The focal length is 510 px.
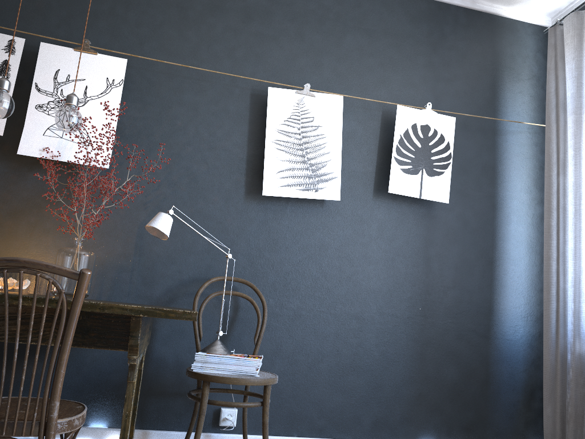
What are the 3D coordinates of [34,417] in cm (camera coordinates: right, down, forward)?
(-68, 50, 133)

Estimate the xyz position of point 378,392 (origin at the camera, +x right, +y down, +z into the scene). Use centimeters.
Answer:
(50, 97, 297)

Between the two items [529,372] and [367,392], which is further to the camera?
[529,372]

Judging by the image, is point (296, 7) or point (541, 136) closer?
point (296, 7)

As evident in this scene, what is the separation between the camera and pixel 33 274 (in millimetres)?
1284

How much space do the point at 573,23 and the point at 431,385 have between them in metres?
2.40

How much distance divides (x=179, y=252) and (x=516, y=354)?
218 cm

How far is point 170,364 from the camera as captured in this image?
2742 millimetres

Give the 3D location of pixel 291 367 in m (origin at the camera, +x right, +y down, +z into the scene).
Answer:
(-0.01, 0.79, 2.88)

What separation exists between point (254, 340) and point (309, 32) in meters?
1.94

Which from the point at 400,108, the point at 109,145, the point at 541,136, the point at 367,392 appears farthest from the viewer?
the point at 541,136

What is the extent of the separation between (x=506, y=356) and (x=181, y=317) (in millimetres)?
2386

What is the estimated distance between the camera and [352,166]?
10.3ft

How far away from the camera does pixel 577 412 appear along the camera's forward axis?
2.76 m

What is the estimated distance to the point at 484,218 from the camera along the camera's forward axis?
130 inches

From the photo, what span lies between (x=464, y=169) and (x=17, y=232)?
2.69 meters

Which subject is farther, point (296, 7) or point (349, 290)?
point (296, 7)

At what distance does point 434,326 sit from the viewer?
3.11 metres

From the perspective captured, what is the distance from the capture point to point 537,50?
3.59m

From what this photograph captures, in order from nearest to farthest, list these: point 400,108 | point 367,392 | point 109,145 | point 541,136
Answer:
point 109,145 → point 367,392 → point 400,108 → point 541,136

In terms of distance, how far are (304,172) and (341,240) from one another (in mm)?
469

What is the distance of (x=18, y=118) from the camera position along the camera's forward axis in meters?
2.76

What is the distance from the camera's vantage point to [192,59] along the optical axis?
3.02 metres
